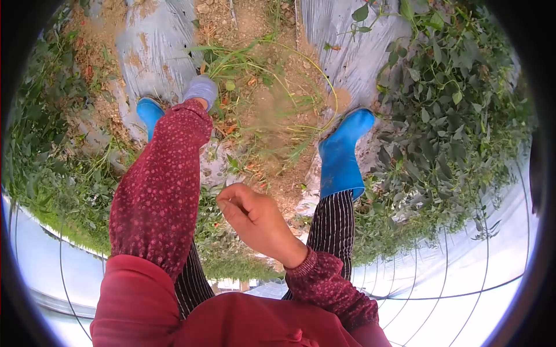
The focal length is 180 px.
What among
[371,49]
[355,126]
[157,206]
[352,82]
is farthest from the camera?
[355,126]

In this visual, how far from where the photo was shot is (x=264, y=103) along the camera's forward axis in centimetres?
50.6

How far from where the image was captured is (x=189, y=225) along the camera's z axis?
0.202 meters

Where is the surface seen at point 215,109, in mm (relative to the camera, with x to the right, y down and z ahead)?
(-177, -194, 507)

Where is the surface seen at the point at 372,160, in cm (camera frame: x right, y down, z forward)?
(41.7, -5.1, 66.1)

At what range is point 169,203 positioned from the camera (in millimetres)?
174

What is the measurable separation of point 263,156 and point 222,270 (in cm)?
203.1

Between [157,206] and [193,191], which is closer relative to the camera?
[157,206]

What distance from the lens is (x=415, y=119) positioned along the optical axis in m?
0.337

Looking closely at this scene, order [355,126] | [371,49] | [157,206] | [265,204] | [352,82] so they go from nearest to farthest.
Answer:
[157,206]
[265,204]
[371,49]
[352,82]
[355,126]

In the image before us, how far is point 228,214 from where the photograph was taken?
0.731 ft

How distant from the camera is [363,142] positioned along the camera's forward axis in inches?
22.50

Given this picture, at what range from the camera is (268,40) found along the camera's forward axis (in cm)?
36.0

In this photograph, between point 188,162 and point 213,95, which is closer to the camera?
point 188,162

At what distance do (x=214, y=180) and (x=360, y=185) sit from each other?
0.564m

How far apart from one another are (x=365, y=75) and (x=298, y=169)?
1.614 feet

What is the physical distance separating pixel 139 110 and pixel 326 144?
570mm

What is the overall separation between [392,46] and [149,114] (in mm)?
678

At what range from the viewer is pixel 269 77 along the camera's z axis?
1.460 feet

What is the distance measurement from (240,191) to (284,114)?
0.372 m

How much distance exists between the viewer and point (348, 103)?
0.457m

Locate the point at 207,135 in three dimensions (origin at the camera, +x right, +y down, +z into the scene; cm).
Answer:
(-12.9, -7.2, 32.6)

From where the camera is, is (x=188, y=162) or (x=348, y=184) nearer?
(x=188, y=162)
